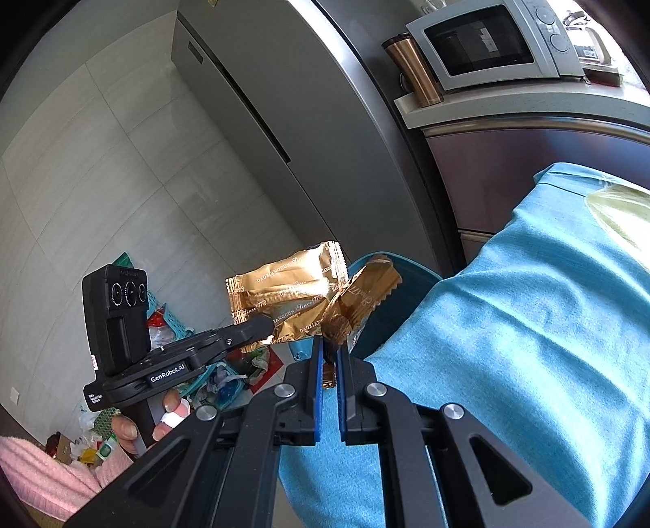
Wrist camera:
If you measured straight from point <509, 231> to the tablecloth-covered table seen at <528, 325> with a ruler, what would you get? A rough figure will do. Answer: Approximately 4 in.
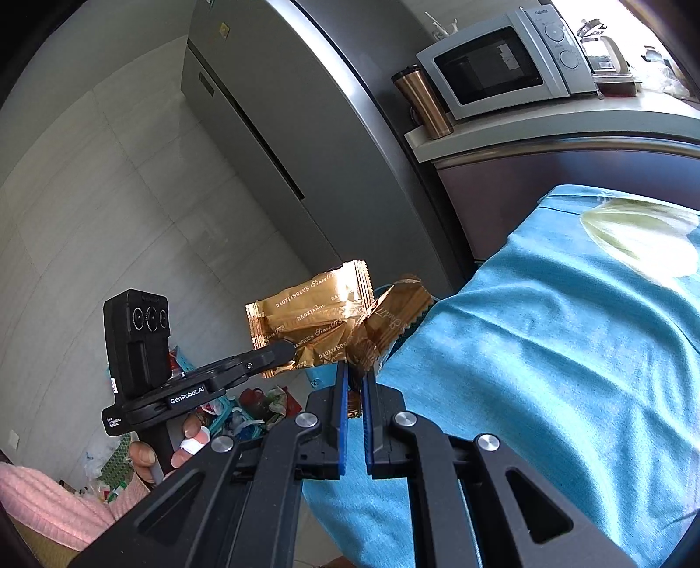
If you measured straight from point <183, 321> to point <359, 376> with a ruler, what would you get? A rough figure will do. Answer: Approximately 54 in.
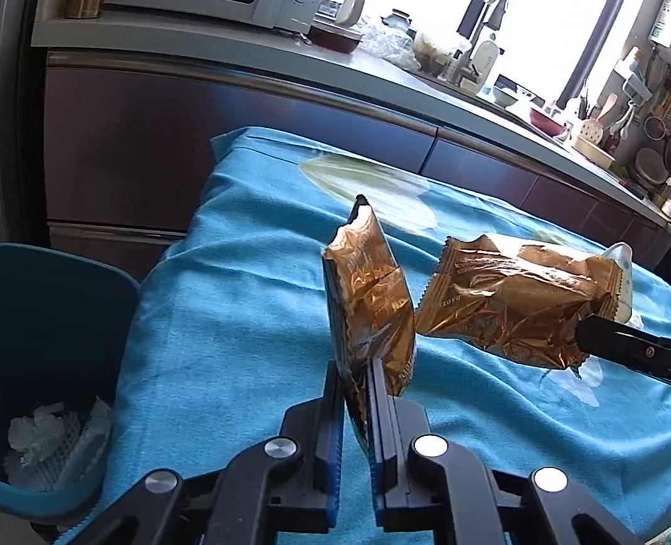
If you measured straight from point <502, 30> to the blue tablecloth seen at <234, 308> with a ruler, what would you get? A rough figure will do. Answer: Approximately 63 in.
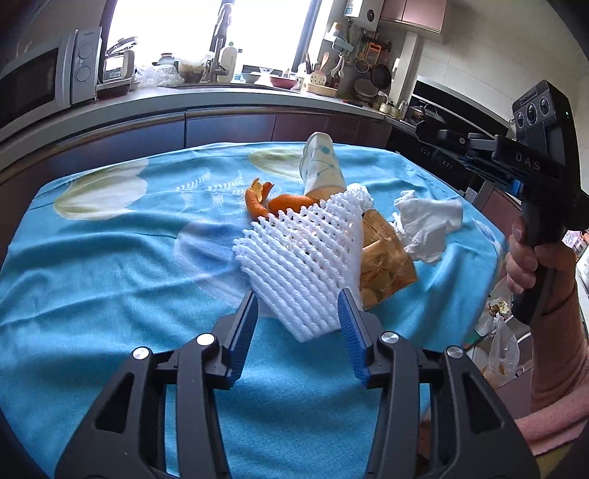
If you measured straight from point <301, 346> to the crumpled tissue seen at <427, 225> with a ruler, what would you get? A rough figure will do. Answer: Approximately 6 in.
